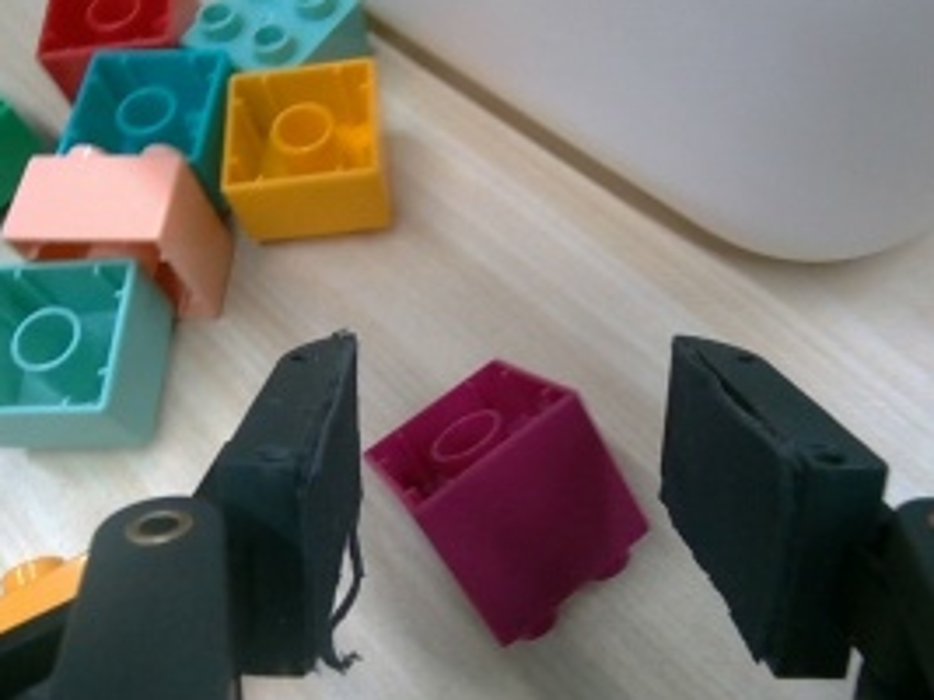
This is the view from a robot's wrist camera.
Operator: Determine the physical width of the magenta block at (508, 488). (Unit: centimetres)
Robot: 2.5 cm
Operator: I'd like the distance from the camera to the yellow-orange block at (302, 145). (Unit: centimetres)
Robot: 16.6 cm
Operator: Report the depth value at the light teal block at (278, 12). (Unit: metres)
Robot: 0.179 m
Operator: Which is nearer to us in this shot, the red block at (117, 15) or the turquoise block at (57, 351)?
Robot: the turquoise block
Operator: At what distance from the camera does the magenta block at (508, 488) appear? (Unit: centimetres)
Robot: 9.5 cm
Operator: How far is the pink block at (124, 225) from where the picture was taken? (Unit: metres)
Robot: 0.138 m
